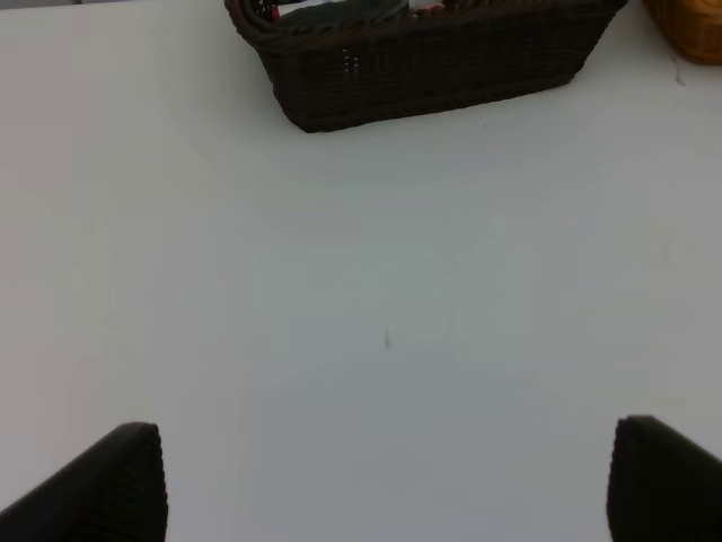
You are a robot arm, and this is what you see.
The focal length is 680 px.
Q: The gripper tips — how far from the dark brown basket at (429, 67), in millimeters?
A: Approximately 398 millimeters.
